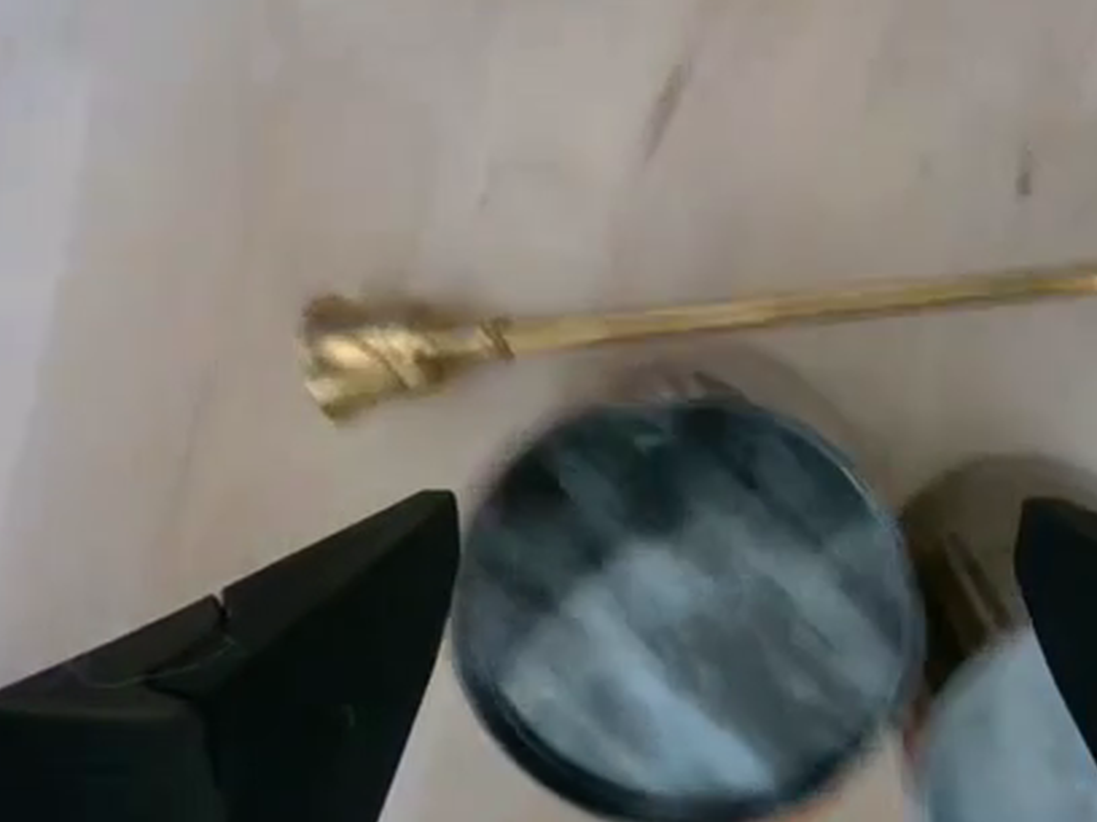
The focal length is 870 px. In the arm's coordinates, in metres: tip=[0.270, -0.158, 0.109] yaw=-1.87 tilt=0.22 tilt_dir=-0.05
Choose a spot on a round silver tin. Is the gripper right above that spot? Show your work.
Round silver tin: at (686, 611)
Spot straight below the gripper: (727, 470)
Offset right in the image ≈ -0.007 m
Offset up in the image ≈ -0.024 m
Image right, in the arm's axes = (cos(yaw), sin(yaw)) = (cos(-1.87), sin(-1.87)) = (-0.295, -0.956)
Image up, in the arm's axes = (-sin(yaw), cos(yaw)) = (0.956, -0.295)
Move = offset right × image right + offset up × image up = -0.007 × (-0.295, -0.956) + (-0.024) × (0.956, -0.295) = (-0.021, 0.014) m
Goal = tip + move = (0.270, -0.158) + (-0.021, 0.014) = (0.249, -0.144) m
Distance to move = √((-0.021)² + 0.014²) = 0.025 m
Lined up (within 0.02 m)? 0.025 ≥ 0.02, so no
